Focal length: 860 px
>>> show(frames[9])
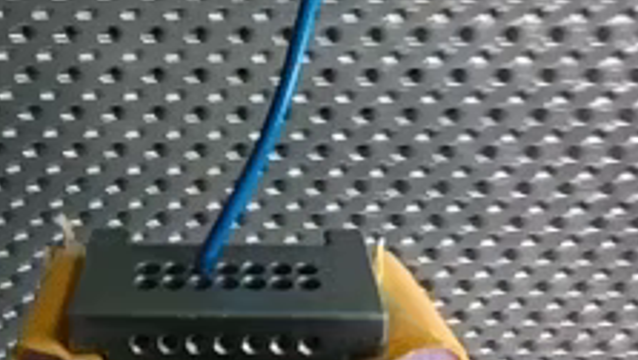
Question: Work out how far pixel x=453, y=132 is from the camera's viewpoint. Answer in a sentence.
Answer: I'd say 42.3 cm.

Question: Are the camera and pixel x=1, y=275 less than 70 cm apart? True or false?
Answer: true

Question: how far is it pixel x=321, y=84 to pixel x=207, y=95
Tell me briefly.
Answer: Around 5.4 cm.

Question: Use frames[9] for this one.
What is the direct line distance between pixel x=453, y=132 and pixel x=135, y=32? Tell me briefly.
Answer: Around 15.8 cm.

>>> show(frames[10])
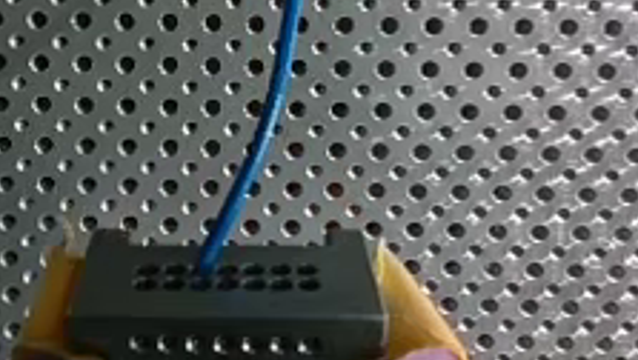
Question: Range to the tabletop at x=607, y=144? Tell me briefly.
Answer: Estimated at 42.6 cm.

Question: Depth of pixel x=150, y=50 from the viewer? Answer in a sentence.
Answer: It's about 38.8 cm away.

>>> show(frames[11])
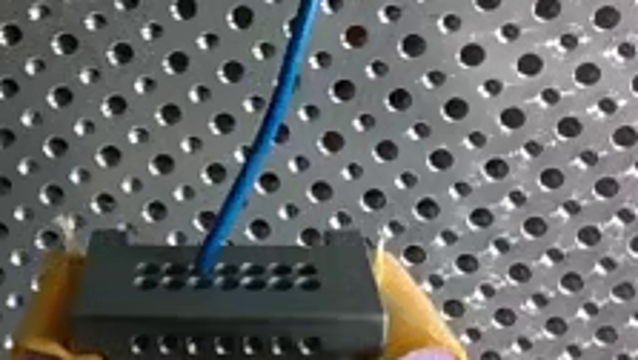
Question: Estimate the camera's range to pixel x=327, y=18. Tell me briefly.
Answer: About 29.7 cm from the camera.

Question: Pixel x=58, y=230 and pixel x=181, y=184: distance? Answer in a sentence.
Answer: The distance is about 5.3 cm.

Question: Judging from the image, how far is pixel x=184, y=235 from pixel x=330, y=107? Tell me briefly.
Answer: 7.8 cm

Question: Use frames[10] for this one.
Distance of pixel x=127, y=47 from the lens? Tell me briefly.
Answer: Approximately 38.6 cm.

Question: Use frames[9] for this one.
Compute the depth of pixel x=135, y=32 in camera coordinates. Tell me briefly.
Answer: Depth: 38.3 cm.

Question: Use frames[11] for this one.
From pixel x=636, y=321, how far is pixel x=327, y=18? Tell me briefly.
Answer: approx 17.2 cm

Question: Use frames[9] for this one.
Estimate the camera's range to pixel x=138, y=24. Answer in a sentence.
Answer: That's 38.1 cm.

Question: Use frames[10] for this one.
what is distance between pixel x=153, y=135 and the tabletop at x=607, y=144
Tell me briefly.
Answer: About 21.5 cm, straight-line.

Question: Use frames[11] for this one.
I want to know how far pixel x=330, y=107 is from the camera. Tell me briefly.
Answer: Depth: 31.1 cm.

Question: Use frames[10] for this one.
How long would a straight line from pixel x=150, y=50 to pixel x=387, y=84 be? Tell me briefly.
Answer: Looks like 11.1 cm.

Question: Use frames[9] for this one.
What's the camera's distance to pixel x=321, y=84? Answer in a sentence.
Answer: It's 40.4 cm away.

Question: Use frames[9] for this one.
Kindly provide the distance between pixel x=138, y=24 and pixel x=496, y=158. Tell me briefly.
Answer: About 18.4 cm, straight-line.

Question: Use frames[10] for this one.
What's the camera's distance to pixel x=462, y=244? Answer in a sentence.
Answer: Pixel x=462, y=244 sits about 43.6 cm away.

